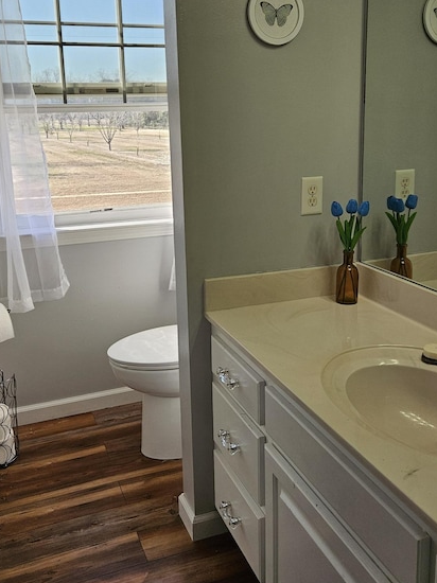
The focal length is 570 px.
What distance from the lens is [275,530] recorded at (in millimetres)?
1562

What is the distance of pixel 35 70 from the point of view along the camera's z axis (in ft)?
8.65

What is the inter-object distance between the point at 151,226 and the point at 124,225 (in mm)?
137

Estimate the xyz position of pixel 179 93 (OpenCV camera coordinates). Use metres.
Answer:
(-0.12, -0.59, 1.66)

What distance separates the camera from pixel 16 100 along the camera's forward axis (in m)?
2.43

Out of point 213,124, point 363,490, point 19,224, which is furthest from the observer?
point 19,224

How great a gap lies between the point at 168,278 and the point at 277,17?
1611mm

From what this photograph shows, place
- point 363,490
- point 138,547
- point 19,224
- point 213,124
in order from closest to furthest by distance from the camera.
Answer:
point 363,490, point 213,124, point 138,547, point 19,224

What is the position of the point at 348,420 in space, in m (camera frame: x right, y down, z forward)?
(0.26, 0.26, 1.20)

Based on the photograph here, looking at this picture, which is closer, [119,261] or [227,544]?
[227,544]

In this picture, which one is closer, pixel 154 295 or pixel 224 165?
pixel 224 165

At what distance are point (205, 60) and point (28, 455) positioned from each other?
1.94 meters

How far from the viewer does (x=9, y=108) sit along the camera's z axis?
243cm

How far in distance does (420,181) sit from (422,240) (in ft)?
0.59

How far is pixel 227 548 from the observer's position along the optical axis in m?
2.11

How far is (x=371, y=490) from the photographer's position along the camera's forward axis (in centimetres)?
110

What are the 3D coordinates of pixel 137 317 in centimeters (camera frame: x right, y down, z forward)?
(-42, 13, 303)

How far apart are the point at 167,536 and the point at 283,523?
810 mm

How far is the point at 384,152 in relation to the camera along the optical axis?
1.83m

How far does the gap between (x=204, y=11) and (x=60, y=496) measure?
1.91 meters

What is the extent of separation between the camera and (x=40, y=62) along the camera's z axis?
2629 mm

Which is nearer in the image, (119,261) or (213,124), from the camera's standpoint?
(213,124)

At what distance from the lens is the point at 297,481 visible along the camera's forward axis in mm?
1406
